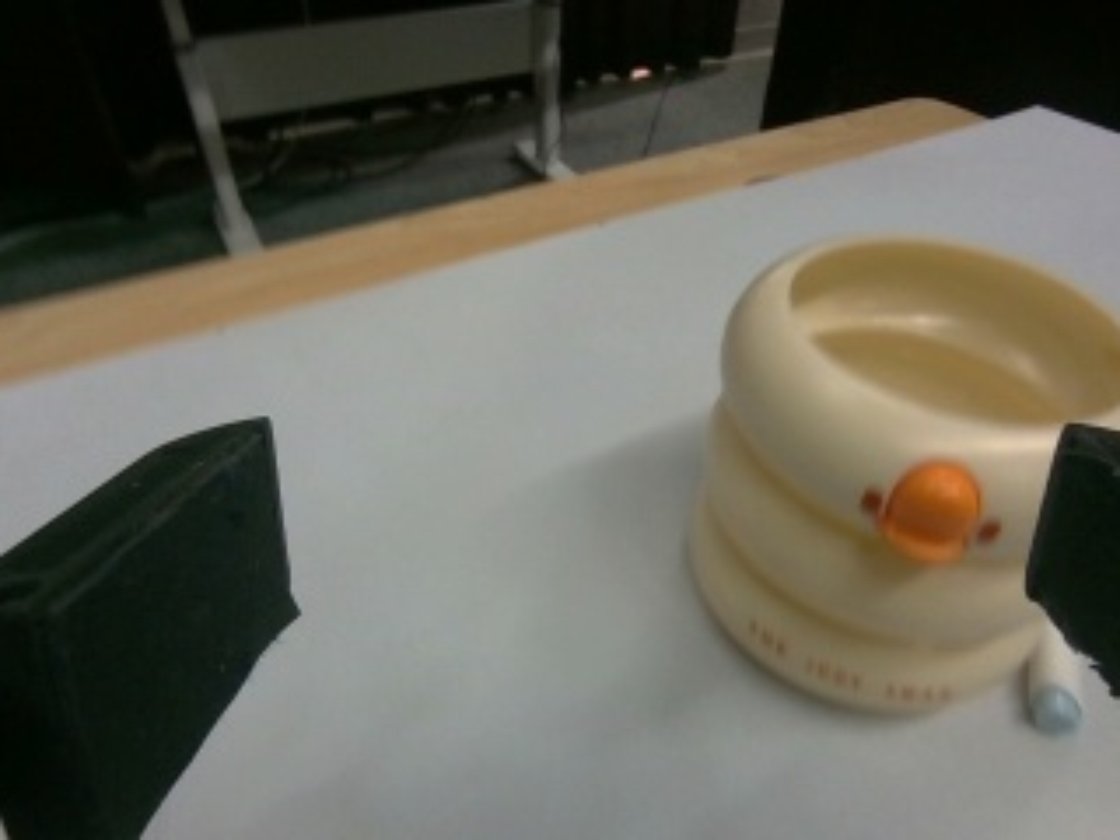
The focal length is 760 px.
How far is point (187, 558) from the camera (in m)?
0.070
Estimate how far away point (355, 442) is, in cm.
28.3
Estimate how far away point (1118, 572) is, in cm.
7.5
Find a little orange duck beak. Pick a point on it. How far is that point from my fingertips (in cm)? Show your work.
Where the fingertips would meet: at (649, 471), depth ~ 11.4 cm
Little orange duck beak: at (932, 512), depth ~ 14.8 cm
Ahead = object depth - fingertip depth = 14.8 - 11.4 = 3.4 cm
Right of the fingertips ~ 5.8 cm
Down from the fingertips ~ 1.0 cm
Total distance = sqrt(ahead**2 + right**2 + down**2) = sqrt(3.4**2 + 5.8**2 + 1.0**2) = 6.8 cm
